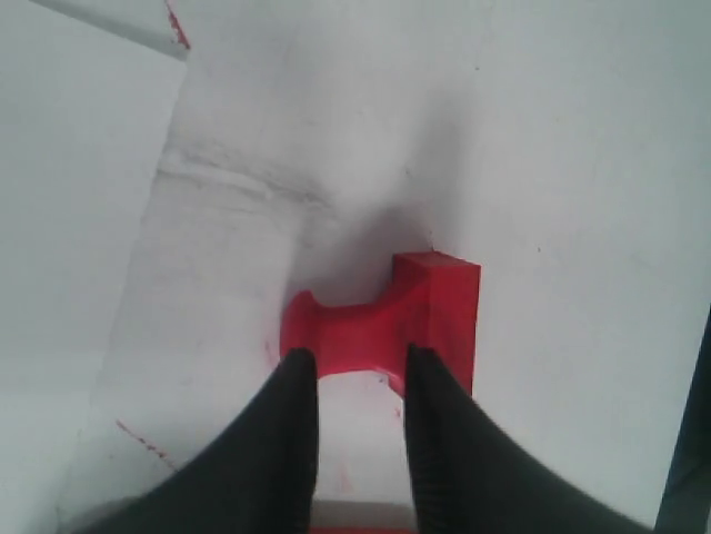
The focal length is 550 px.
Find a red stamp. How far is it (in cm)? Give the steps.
Location: (389, 319)
Edge pixels: (283, 314), (475, 327)
Span in pixels = √((475 − 283)² + (327 − 314)²) = 192 px
True span ≈ 5.1 cm
Distance = focal length × true span / span in pixels = 550 × 5.1 / 192 = 14.6 cm
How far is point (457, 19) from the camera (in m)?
0.160
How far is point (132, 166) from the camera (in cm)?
12.1
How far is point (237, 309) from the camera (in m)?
0.138
